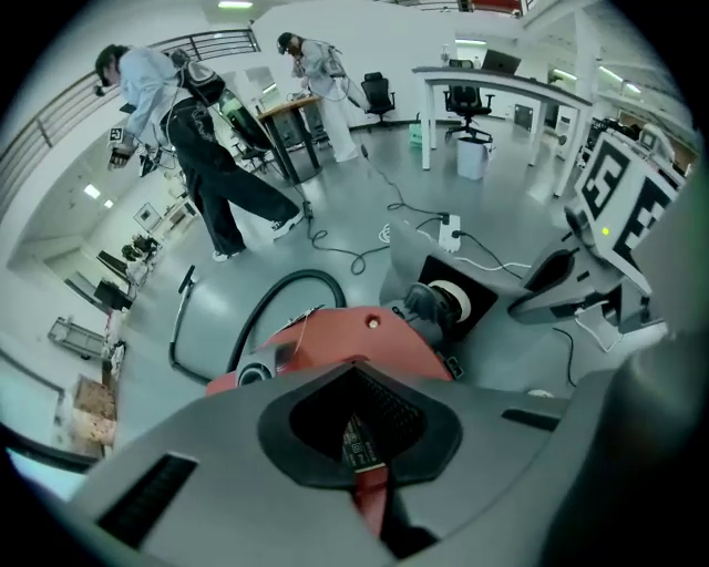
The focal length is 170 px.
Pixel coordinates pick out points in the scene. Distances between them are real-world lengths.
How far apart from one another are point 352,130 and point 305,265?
14.029 feet

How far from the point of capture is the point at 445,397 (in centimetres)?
6.0

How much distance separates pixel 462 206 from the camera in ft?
2.637

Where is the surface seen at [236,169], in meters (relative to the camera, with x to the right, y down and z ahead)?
(-0.616, -0.590, 0.687)

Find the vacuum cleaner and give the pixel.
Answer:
(343, 339)

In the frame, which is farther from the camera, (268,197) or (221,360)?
(268,197)

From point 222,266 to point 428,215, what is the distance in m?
1.410

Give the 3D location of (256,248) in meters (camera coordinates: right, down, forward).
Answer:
(-0.655, -0.221, 1.040)

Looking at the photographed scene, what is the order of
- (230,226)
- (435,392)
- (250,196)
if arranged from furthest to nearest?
(230,226)
(250,196)
(435,392)

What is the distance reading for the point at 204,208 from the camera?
768mm

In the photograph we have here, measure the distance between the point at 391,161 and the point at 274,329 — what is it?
1.719m

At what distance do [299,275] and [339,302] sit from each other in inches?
10.26

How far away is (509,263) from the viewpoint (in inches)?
21.54

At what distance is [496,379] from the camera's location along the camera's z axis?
0.333m

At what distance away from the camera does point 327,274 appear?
2.310 ft

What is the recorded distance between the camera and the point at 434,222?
2.539 feet

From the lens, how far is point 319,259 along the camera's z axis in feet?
2.651

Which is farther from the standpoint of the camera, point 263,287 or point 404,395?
point 263,287
